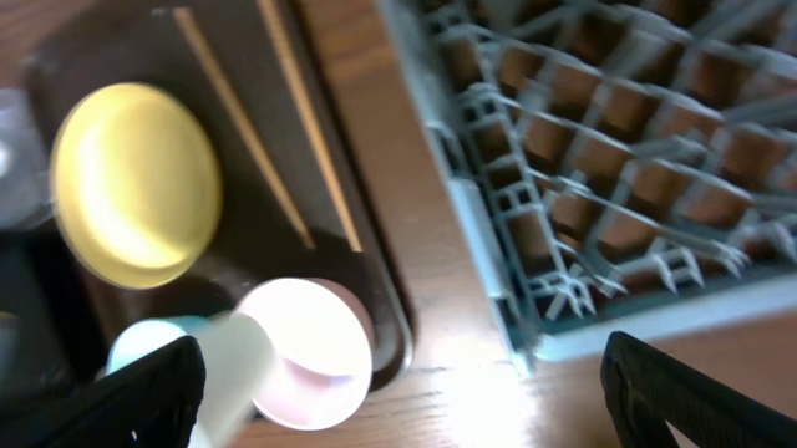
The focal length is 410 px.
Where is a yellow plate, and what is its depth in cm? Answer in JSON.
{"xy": [137, 184], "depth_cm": 38.3}
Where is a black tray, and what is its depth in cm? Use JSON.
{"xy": [122, 44], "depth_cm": 37.2}
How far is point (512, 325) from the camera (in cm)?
21.3
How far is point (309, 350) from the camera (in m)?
0.351
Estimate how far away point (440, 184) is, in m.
0.311
